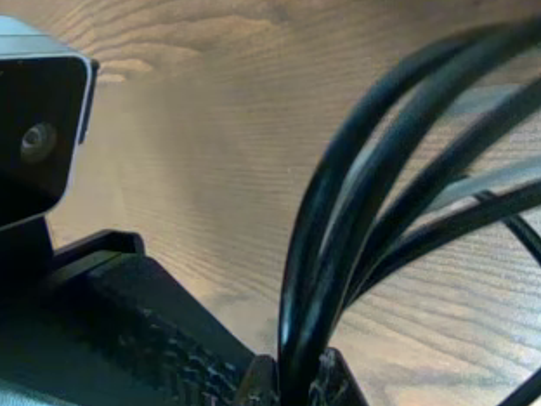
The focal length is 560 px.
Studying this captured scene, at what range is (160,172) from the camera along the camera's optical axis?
1.593ft

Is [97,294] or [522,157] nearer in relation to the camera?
[97,294]

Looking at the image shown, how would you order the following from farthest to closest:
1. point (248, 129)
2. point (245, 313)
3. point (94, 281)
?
point (245, 313)
point (248, 129)
point (94, 281)

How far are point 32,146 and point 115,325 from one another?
45 millimetres

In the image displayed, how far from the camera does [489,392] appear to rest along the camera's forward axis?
0.26 metres

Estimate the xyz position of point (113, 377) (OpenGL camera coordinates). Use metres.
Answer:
(-0.032, -0.035, -0.115)

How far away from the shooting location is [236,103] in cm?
35.8

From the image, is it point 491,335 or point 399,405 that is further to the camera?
point 399,405

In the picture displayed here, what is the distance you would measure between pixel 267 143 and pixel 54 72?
0.759 feet

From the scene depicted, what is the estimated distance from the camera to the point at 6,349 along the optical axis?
0.12m

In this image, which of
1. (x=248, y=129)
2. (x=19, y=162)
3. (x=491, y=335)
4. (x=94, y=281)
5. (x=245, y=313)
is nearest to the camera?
(x=19, y=162)

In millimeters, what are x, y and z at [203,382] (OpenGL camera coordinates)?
(-14, -38, -121)

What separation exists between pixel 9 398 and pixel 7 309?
0.099 feet

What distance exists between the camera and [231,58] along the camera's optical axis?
0.35m

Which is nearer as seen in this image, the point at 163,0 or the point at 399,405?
the point at 399,405

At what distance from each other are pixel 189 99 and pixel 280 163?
0.10m

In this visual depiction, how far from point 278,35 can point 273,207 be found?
10.8cm

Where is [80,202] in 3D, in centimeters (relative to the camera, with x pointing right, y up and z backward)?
(-23.8, 0.1, -71.2)

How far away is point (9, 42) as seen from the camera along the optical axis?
0.11 metres

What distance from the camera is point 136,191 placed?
0.54m

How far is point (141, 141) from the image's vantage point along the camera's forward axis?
0.50 meters

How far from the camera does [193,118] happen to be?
1.348 feet

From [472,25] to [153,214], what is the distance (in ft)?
1.23
